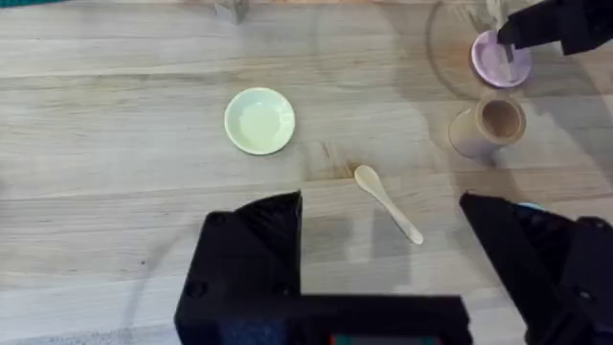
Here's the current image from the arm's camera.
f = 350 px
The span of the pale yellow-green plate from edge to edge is three inches.
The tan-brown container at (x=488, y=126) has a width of two inches.
